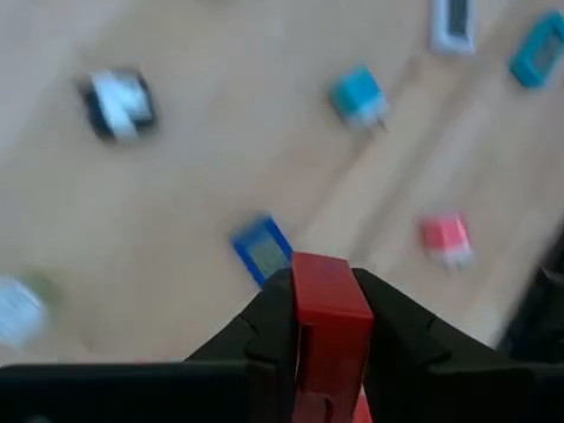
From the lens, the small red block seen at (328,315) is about 3.0 inches away.
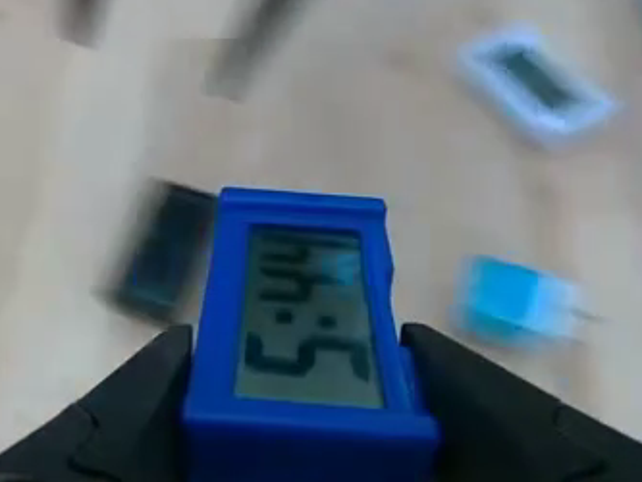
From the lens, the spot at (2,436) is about 9.2 inches away.
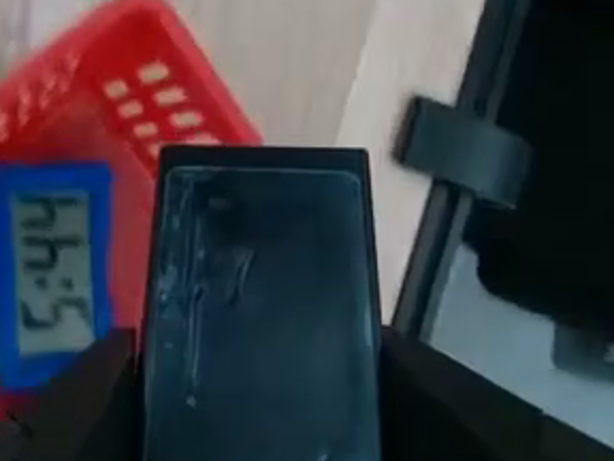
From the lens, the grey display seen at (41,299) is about 6.7 inches away.
